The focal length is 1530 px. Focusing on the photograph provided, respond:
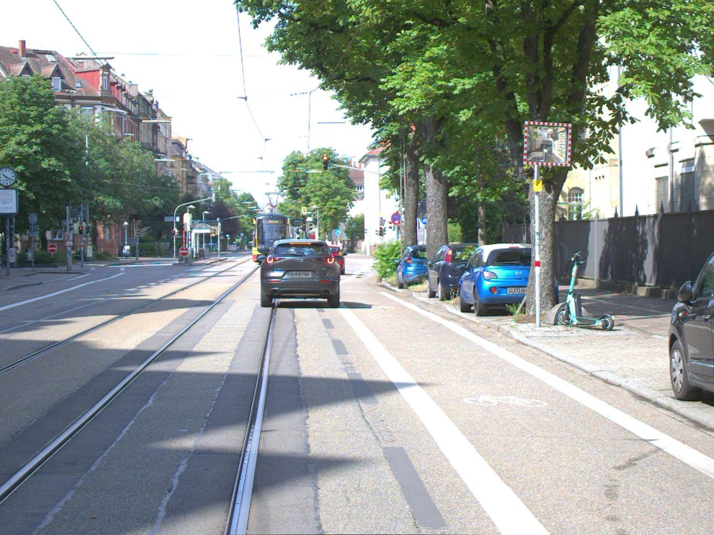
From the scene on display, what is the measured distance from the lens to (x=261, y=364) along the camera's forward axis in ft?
60.6

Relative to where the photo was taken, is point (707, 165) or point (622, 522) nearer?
point (622, 522)

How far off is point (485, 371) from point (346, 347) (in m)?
3.70

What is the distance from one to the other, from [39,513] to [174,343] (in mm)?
13655

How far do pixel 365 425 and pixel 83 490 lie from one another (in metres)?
3.74

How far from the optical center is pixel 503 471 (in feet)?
34.0

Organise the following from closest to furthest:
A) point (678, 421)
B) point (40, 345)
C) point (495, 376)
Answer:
point (678, 421) < point (495, 376) < point (40, 345)

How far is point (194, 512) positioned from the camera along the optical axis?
8.64 m

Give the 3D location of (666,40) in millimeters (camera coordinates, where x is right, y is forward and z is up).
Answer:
(4738, 23418, 3458)

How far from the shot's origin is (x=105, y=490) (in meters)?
9.40

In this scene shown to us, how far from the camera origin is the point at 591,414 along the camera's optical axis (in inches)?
556

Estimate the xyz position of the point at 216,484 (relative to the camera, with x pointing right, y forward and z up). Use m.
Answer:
(-0.89, 9.63, -1.36)

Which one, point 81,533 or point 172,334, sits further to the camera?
point 172,334

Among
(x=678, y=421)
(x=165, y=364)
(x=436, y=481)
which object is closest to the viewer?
(x=436, y=481)

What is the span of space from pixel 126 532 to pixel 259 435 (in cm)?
417

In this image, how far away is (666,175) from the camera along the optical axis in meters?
60.8

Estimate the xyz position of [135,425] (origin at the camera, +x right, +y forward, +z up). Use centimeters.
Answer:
(-182, 1261, -130)

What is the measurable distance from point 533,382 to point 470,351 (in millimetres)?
4443

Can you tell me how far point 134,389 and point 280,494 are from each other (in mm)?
6787

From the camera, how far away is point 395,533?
26.7 ft

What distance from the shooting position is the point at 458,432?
12.3m

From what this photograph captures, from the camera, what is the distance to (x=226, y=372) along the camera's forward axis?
1742 centimetres

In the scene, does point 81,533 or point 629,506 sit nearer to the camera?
point 81,533
